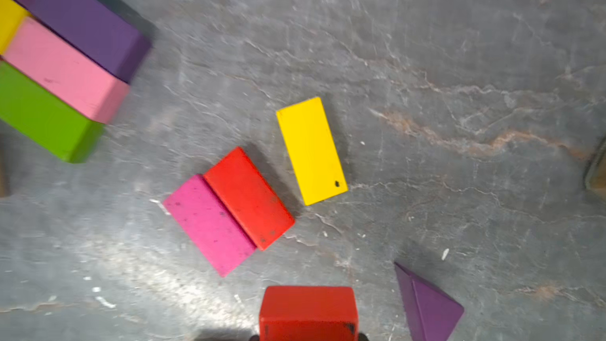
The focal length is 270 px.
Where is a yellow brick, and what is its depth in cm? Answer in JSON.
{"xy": [302, 120], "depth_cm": 17.1}
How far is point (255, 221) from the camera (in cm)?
17.3
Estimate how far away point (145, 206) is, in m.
0.18
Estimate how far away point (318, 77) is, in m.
0.18
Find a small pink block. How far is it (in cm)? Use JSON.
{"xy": [194, 204], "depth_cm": 17.1}
